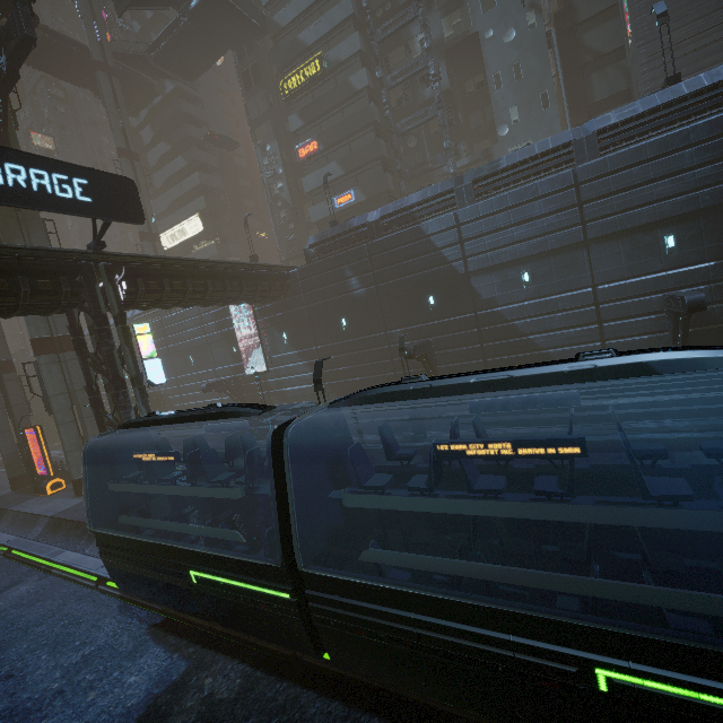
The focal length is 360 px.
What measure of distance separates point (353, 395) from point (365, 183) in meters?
31.4

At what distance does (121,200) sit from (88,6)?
42735 millimetres

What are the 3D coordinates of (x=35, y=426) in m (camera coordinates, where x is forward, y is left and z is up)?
(24.56, 22.14, -4.41)

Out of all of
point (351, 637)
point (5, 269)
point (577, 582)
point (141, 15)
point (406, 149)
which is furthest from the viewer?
point (141, 15)

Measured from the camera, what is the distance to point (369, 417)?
86.7 ft

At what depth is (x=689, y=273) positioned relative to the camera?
16469mm

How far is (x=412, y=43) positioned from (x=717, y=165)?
28.1m

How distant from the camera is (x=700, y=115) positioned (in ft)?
51.6

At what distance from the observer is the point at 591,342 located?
747 inches

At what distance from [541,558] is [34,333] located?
2815cm

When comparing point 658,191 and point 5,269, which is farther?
point 658,191

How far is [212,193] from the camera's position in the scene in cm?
4816

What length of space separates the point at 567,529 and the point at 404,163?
35.2 metres

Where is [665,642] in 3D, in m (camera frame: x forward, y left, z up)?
(4.05, -3.41, -3.14)

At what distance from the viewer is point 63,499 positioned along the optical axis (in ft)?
75.5

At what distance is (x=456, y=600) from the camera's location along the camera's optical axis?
5254 millimetres

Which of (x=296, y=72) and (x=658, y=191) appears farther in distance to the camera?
(x=296, y=72)

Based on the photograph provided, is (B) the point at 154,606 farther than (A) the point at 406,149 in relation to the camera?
No

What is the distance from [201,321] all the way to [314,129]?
21561 mm

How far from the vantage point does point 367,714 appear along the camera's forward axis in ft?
23.5

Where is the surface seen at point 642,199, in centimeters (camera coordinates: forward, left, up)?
(1681, -1306, 754)

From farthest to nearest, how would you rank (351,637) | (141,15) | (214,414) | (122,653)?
(141,15), (122,653), (214,414), (351,637)

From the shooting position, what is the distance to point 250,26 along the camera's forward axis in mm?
35250
